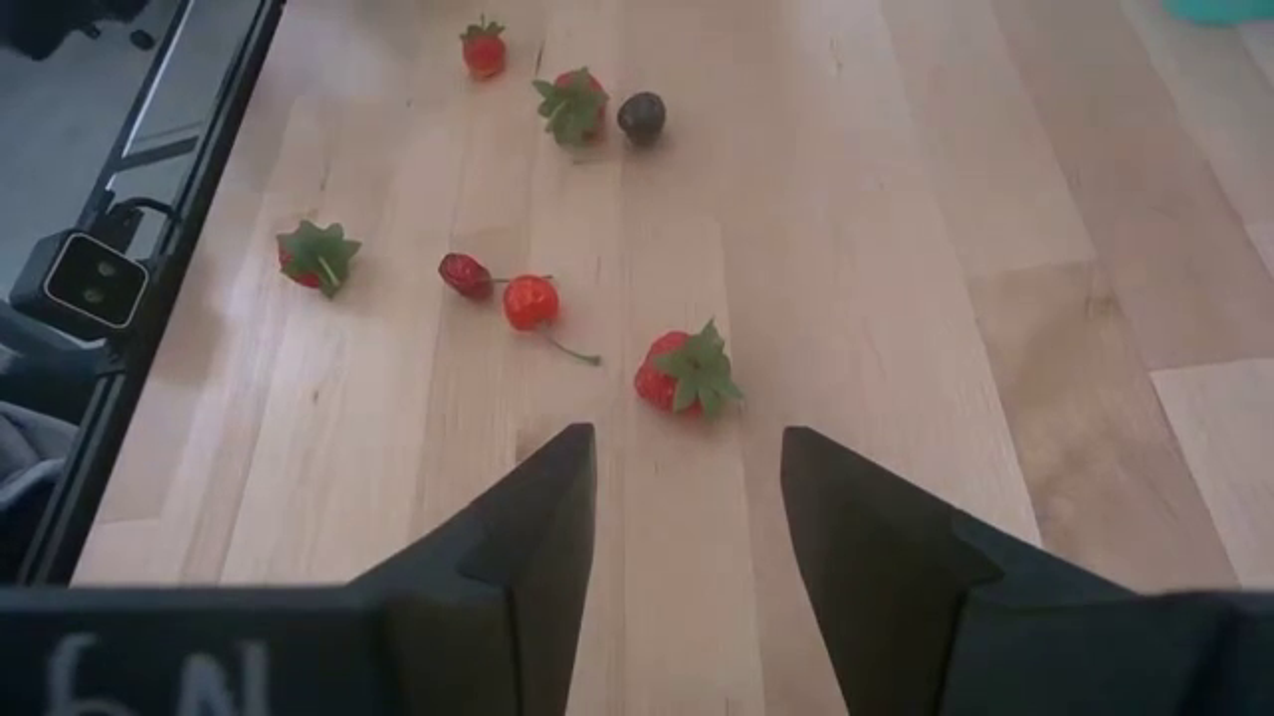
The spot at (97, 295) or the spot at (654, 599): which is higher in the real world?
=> The one that's higher is the spot at (97, 295).
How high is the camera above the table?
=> The lens's height over the table is 9 inches.
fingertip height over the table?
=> The tool tip's height over the table is 5 inches.
